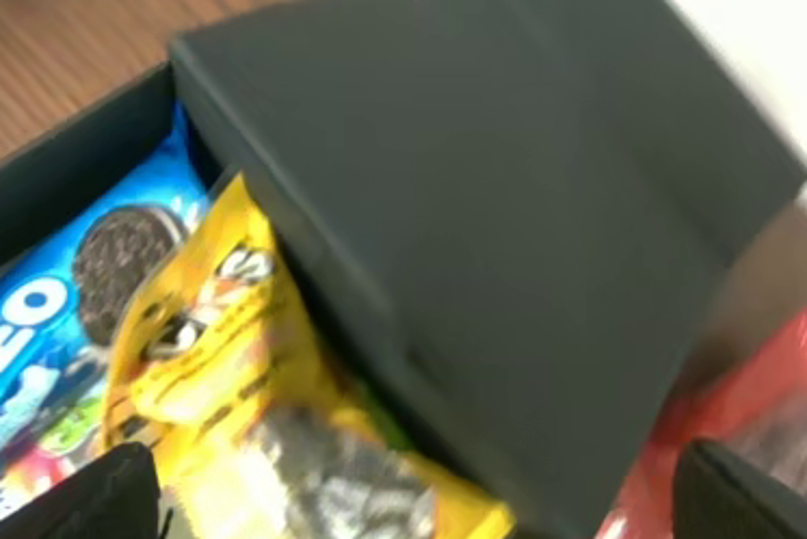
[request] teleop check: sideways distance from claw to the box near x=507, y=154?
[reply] Right 1.6 in.
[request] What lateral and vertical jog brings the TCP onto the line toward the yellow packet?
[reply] Left 0.8 in, down 3.9 in.
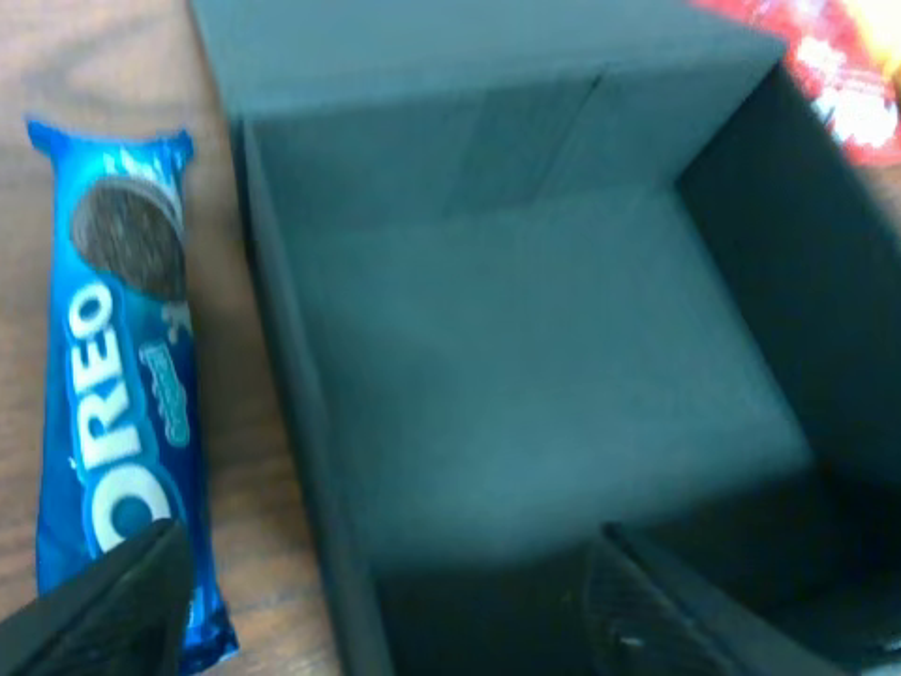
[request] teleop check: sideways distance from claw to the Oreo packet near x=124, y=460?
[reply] Left 2.9 in.
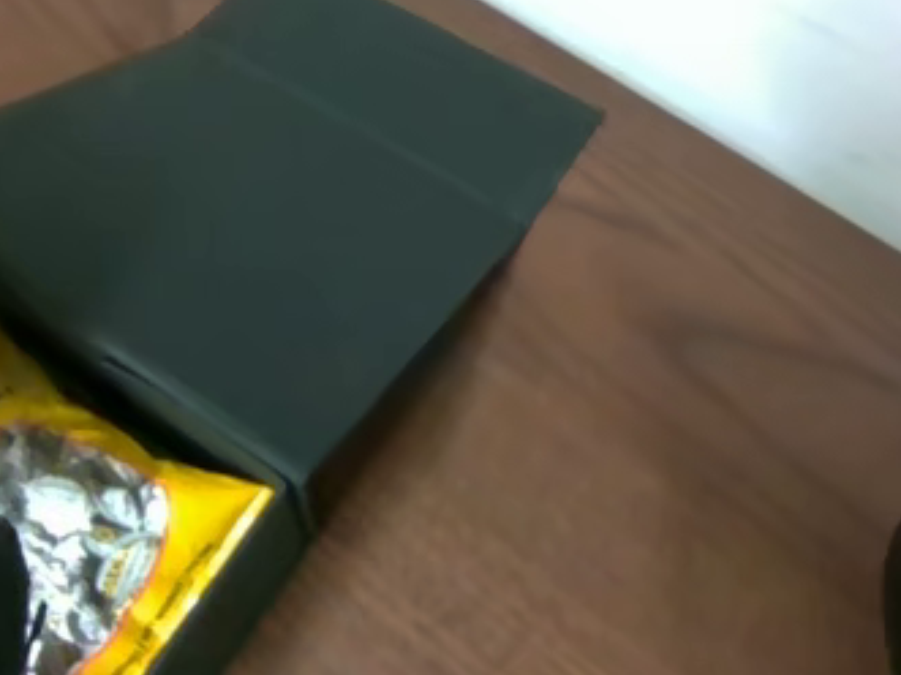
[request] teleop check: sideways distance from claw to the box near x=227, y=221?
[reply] Left 3.4 in.
